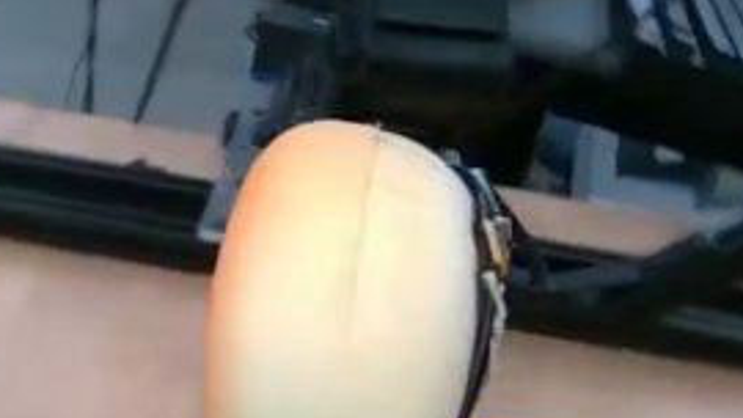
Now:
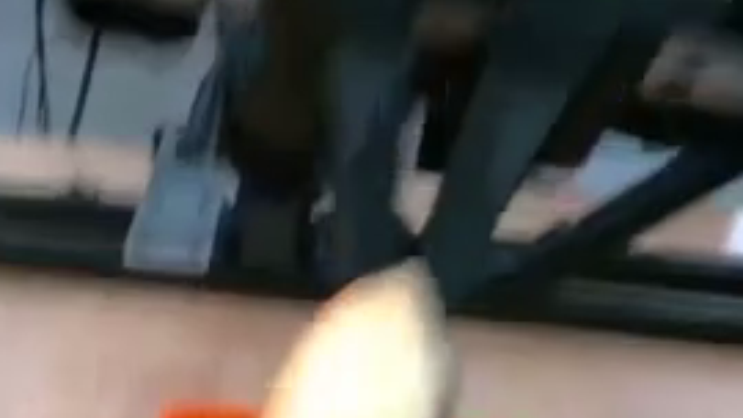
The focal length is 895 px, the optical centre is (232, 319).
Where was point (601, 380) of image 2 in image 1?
[728, 413]
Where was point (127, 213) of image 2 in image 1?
[199, 196]
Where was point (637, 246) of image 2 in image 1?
out of view
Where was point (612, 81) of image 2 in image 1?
moved
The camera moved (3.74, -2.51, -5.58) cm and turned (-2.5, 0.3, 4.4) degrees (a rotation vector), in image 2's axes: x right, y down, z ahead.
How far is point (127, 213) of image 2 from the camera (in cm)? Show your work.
In image 1: (199, 196)
Lens distortion: small
With the camera's turn undone = (199, 196) rotated by (2.5, -0.3, -4.4) degrees = (183, 159)
Disparity in x = 183 - 127 = 56 px
Pixels from centre = 183 - 232 = -49 px
Depth = (focal length * move right - pixels from centre * move ahead) / disparity = (895 * 3.74 - (-49) * (-5.58)) / 56 = (3347.3 - 273.42) / 56 = 3073.88 / 56 = 54.9 cm
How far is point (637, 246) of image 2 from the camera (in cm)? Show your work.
In image 1: out of view, so can't triangulate
Depth by eye ≈ 58.1 cm
